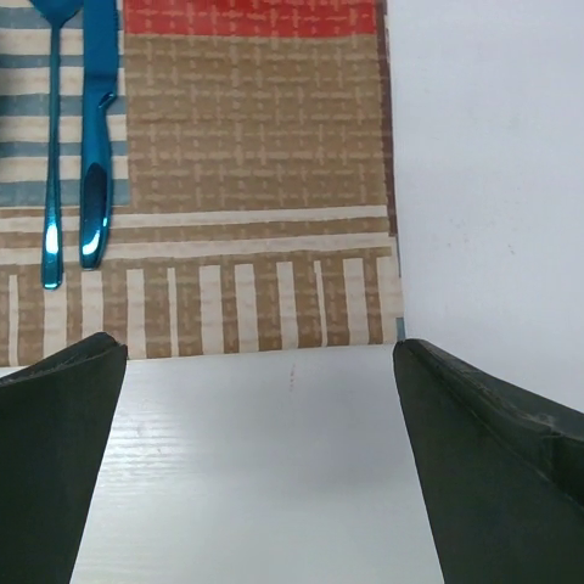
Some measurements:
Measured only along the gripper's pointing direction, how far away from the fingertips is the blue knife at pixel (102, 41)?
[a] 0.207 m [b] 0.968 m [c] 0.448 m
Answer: [a]
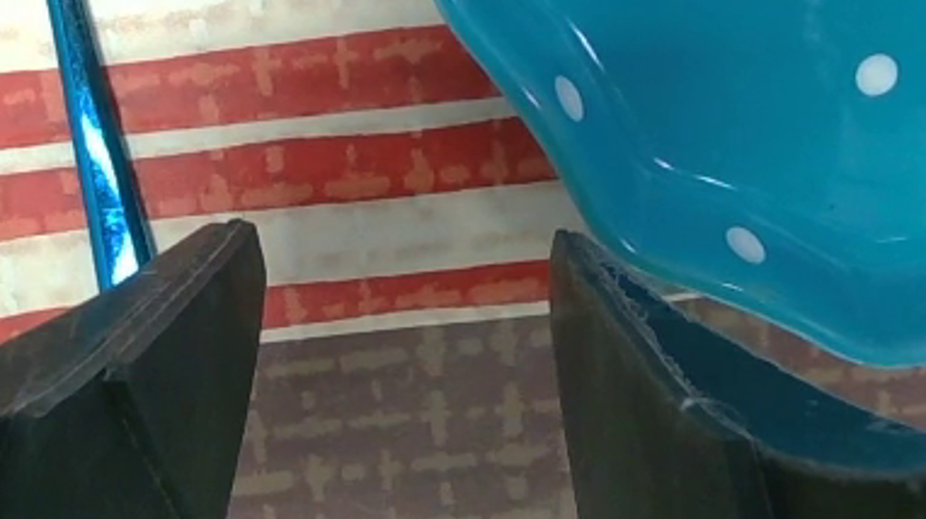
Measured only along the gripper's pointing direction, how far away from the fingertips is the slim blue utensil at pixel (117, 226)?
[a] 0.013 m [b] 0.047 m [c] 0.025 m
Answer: [a]
